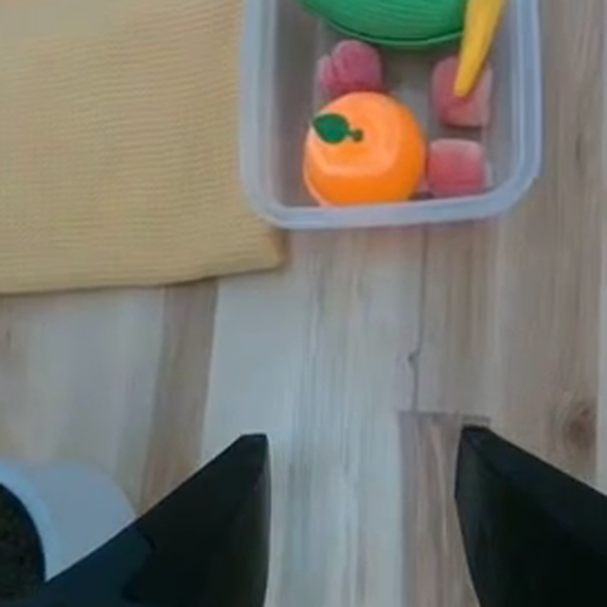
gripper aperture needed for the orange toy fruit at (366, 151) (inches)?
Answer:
Approximately 2.0 inches.
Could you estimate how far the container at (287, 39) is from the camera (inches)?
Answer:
The depth is 13.5 inches.
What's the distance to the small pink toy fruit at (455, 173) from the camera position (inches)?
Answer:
Roughly 12.4 inches.
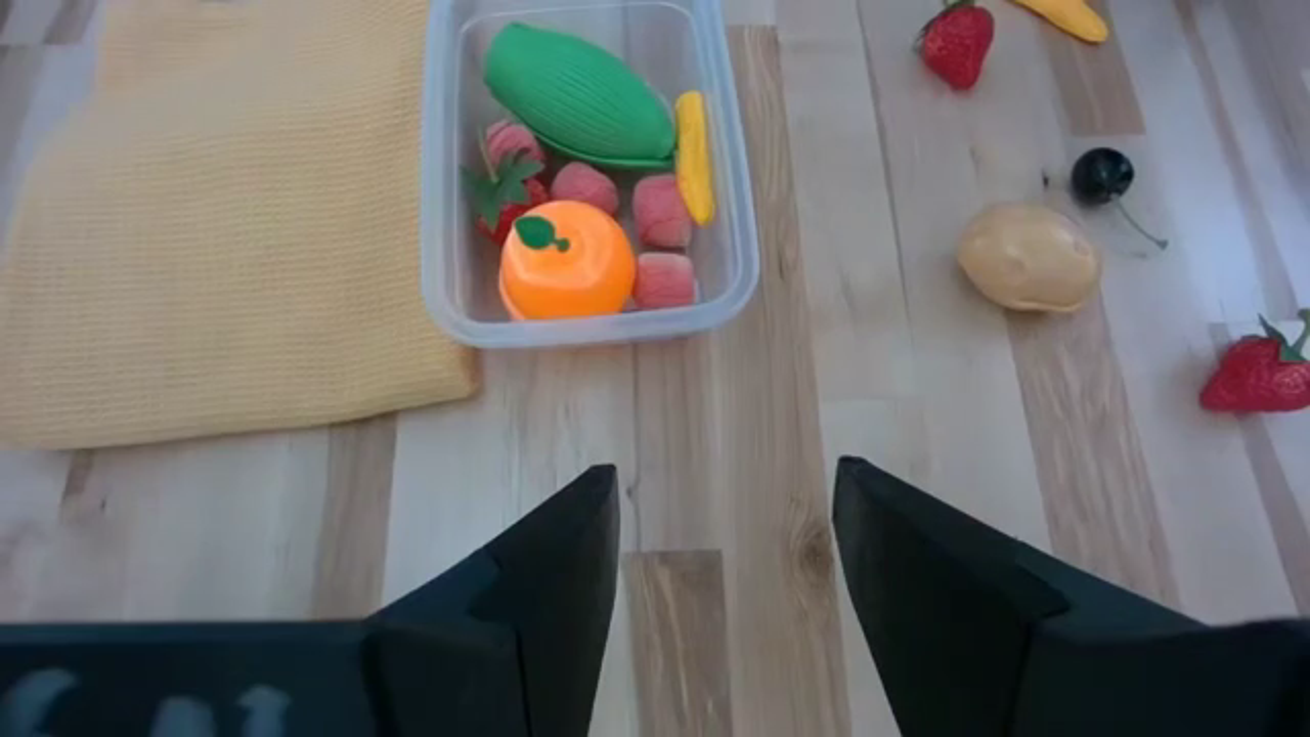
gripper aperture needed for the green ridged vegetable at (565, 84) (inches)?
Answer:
Approximately 1.8 inches.
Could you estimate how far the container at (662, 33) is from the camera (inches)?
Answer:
The depth is 13.2 inches.
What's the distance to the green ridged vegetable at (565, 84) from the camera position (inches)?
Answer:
Roughly 10.9 inches.
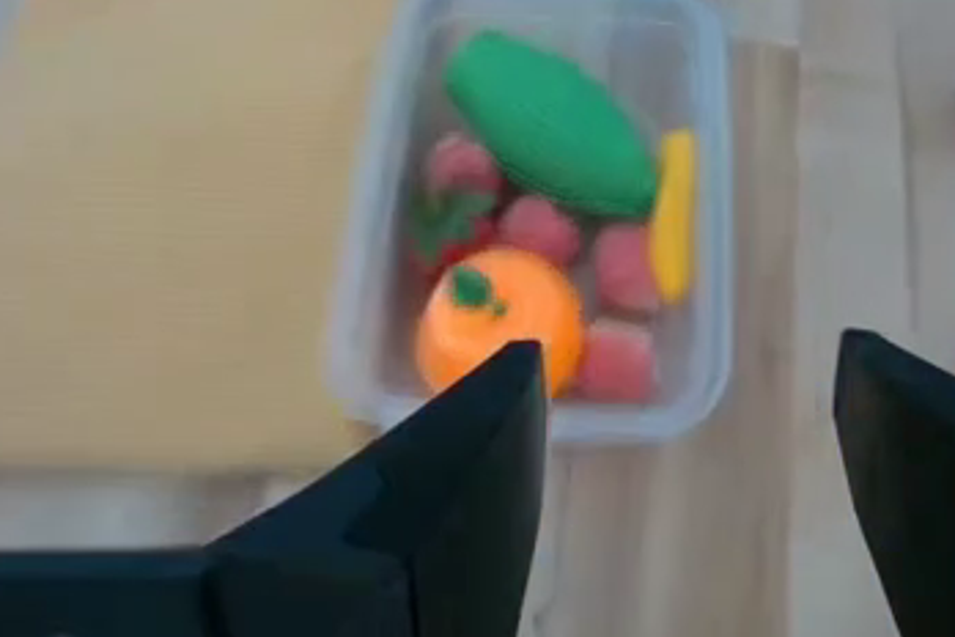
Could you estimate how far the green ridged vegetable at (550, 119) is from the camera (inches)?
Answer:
The depth is 12.5 inches.
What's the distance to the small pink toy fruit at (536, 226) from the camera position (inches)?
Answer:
Roughly 12.5 inches.
